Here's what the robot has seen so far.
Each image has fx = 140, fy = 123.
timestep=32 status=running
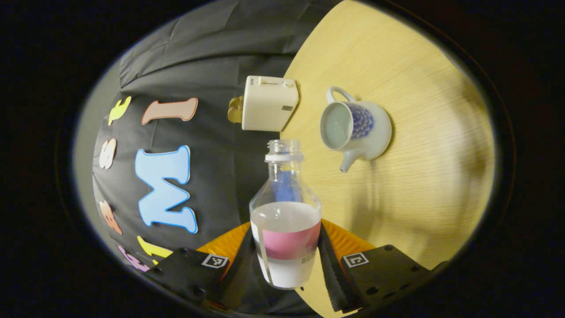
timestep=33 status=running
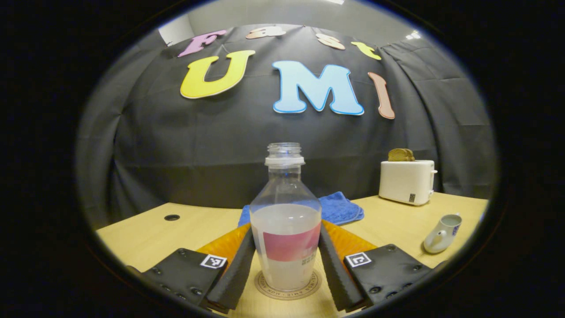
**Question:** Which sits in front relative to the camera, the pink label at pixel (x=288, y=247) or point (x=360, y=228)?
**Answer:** The pink label at pixel (x=288, y=247).

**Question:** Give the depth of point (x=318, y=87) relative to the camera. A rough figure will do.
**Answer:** 47 cm.

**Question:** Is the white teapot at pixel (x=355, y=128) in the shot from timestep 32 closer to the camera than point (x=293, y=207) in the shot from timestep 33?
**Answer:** No.

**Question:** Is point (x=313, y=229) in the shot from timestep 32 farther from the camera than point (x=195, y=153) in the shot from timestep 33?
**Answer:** No.

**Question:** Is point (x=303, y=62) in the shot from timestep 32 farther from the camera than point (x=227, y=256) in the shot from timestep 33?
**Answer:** Yes.

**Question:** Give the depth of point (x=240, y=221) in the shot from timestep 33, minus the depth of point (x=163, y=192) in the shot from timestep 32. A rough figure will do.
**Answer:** -5 cm.

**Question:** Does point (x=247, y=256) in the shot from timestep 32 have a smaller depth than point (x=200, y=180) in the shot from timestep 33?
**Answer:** Yes.

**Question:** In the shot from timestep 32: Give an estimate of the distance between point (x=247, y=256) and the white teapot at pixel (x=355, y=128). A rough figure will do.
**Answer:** 17 cm.

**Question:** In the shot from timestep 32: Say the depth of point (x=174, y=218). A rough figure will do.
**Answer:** 38 cm.

